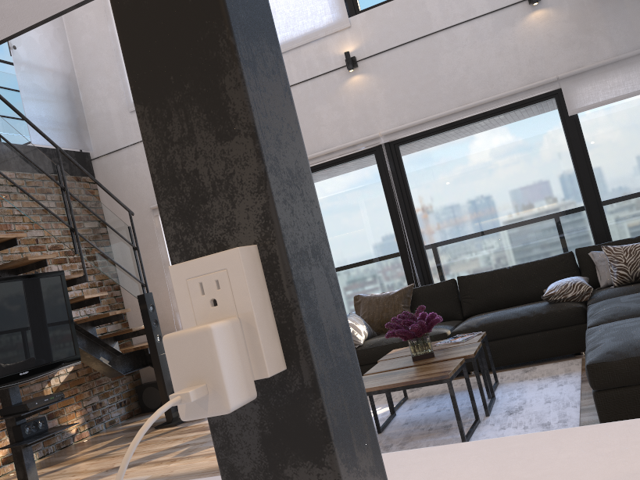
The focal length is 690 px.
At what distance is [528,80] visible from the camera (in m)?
6.06

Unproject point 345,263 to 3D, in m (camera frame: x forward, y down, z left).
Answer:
(6.81, 0.23, -0.24)

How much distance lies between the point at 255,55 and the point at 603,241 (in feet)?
19.4

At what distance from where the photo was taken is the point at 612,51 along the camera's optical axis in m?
5.81

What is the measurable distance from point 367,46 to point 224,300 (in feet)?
20.9

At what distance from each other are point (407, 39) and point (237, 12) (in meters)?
6.17

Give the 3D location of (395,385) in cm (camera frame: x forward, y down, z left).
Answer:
(352, 74, -38)

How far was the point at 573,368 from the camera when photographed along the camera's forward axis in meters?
4.51

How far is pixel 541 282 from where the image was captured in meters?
5.57

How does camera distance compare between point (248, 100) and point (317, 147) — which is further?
point (317, 147)

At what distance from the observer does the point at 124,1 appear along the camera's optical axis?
0.56m

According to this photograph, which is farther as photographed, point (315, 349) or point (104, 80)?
point (104, 80)

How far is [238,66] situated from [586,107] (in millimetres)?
5921

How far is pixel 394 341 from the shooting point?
535cm

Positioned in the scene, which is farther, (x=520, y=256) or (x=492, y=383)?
(x=520, y=256)

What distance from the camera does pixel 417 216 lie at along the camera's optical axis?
21.4 ft

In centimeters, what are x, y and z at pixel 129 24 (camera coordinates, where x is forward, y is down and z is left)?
(56, -17, 15)

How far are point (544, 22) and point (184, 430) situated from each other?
4.63 meters

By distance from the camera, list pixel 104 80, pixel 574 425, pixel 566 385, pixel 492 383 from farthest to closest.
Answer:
pixel 104 80 → pixel 492 383 → pixel 566 385 → pixel 574 425

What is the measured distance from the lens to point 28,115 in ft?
22.7

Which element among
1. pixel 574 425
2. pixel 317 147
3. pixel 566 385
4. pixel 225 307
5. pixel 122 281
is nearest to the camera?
pixel 225 307

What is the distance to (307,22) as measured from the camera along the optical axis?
6754mm

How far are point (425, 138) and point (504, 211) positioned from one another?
0.99 m
